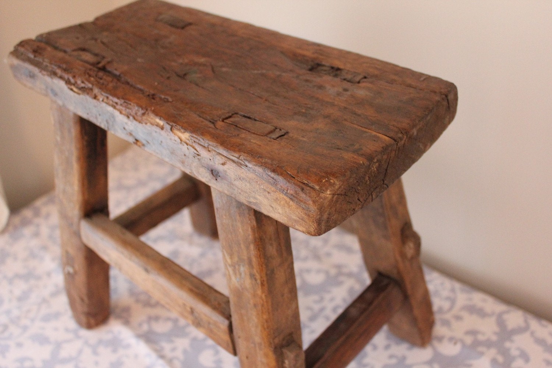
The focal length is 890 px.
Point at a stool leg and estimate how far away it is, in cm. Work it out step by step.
Position in the image: (77, 205)
Edge pixels: (71, 112), (88, 328)
Size in pixels = sqrt((88 - 71)^2 + (328 - 112)^2) = 217 px
Physical size ≈ 20.0 cm
Distance from the camera = focal length * physical size / size in pixels = 890 * 20.0 / 217 = 82.0 cm
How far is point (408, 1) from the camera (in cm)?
82.9
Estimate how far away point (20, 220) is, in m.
1.047
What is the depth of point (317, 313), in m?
0.901
